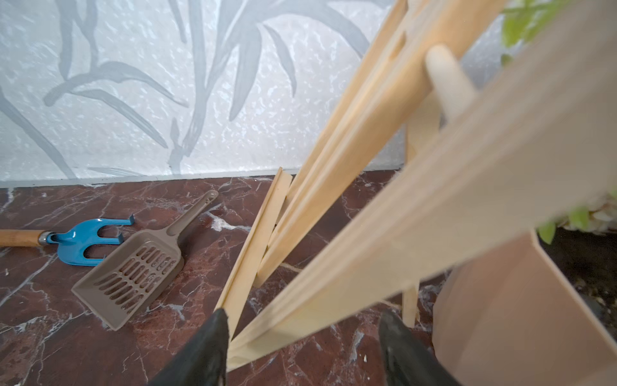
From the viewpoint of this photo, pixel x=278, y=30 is 29 centimeters away.
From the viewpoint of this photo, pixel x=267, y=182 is 40 centimeters away.
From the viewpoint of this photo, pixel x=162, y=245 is 30 centimeters away.
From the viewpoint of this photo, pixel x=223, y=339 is 9 centimeters away.
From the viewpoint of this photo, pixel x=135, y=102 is 35 centimeters away.
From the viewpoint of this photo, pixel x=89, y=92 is 33 centimeters away.
